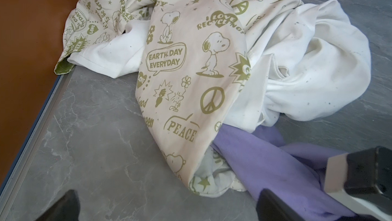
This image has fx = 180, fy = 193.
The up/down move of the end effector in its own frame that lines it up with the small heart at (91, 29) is 20mm up.
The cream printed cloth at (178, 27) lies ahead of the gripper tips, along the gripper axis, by 214mm.
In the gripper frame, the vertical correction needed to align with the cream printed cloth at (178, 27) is 50mm up.
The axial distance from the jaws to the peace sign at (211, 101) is 107mm.
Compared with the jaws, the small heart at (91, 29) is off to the left.
